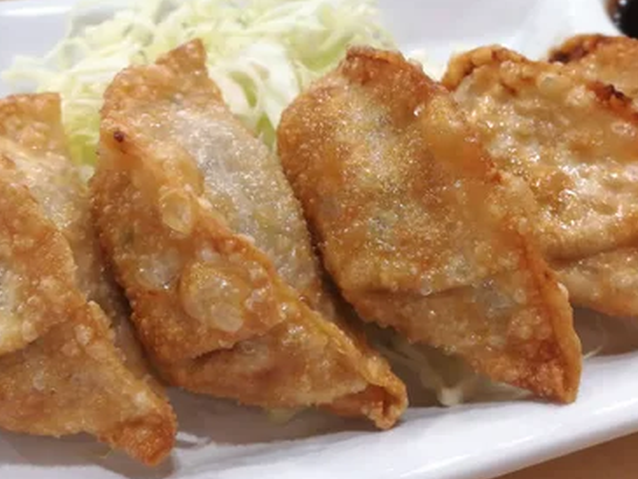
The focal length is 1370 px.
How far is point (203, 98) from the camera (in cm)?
26.8
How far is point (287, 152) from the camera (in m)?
0.26
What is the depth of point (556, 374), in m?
0.24
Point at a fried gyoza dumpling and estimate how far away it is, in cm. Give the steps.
Location: (221, 254)
Edges: (116, 79), (381, 425)
Size in pixels = √((381 - 116)² + (425 - 79)²) = 436 px
True size ≈ 7.7 cm
Depth = focal length × true size / size in pixels = 1370 × 7.7 / 436 = 24.2 cm
